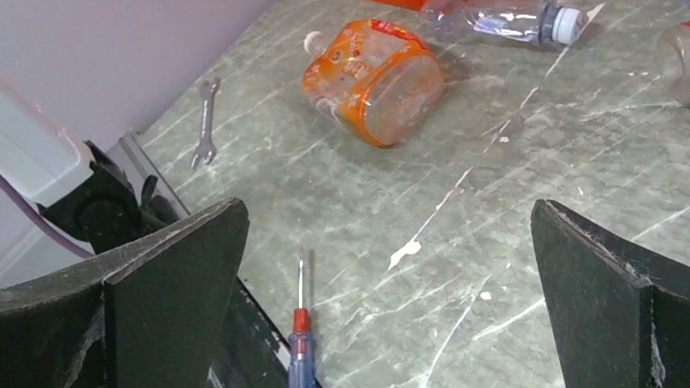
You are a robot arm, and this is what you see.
(1) How wide must the gripper open to fit around the crushed orange-labelled bottle at 373,83?
Solution: 12.0 cm
(2) dist the small wrench at 205,150 to the crushed orange-labelled bottle at 373,83?
Solution: 30.1 cm
(3) Out of the slim blue-handled screwdriver at 300,340 and the small wrench at 205,150, which is closer in?
Solution: The slim blue-handled screwdriver
